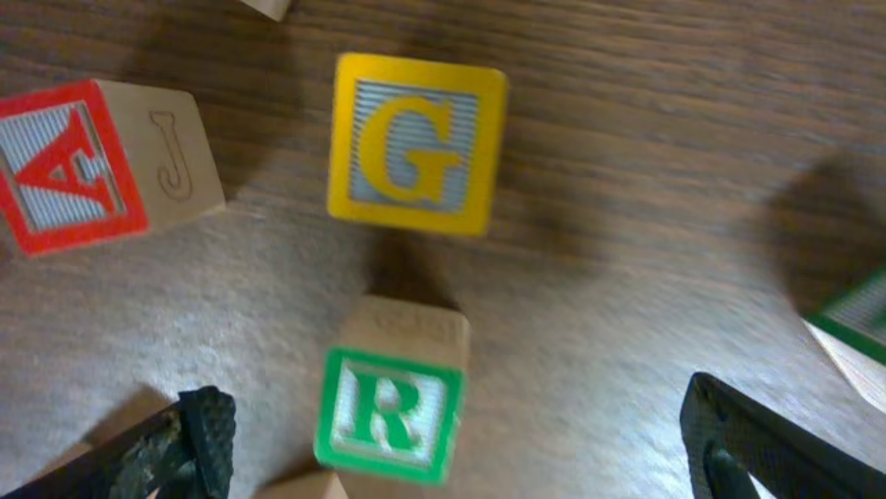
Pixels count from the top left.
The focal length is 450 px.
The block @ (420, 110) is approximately 3.3 cm in width.
